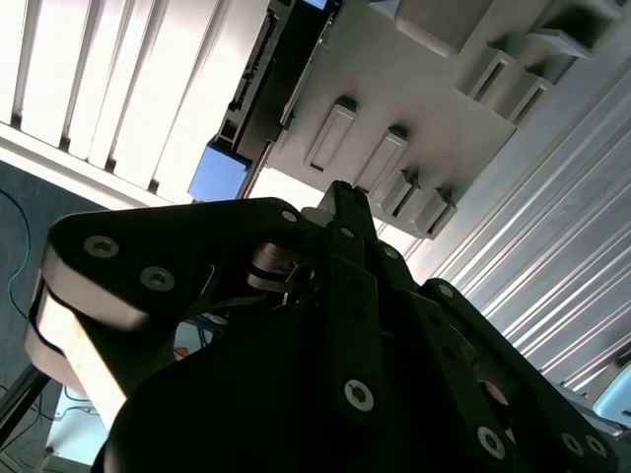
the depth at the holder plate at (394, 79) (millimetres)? about 290 mm
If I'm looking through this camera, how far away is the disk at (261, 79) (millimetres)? about 153 mm
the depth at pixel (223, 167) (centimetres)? about 17.0 cm
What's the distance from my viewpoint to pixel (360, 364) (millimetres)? about 71 mm
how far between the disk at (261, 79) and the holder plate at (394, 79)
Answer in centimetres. about 16.7 cm
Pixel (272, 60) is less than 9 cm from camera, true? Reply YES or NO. NO
